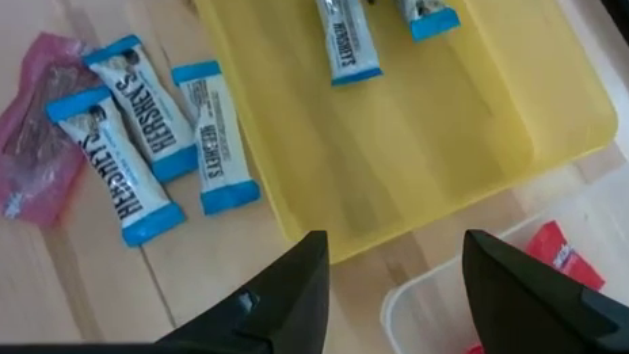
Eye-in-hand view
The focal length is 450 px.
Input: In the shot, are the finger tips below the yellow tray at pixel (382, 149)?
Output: Yes.
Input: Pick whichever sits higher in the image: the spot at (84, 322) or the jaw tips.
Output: The jaw tips.
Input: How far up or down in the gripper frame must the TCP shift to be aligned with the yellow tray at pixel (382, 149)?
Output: Down: 2.5 cm.
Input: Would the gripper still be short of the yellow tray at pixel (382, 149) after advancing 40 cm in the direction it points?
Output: No.
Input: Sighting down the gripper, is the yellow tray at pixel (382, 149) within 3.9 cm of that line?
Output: Yes.
